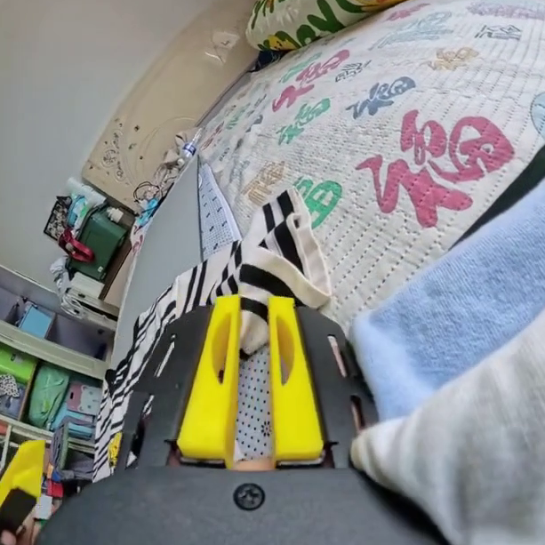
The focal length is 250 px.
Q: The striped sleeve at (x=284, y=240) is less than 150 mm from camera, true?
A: No
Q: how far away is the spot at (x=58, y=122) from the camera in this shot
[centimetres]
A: 120.0
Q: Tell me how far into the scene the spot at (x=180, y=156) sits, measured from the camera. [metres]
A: 1.186
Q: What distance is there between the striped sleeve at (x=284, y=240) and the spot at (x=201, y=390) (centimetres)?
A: 16.8
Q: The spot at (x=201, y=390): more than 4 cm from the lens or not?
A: Yes
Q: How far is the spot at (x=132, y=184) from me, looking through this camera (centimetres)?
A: 159.9
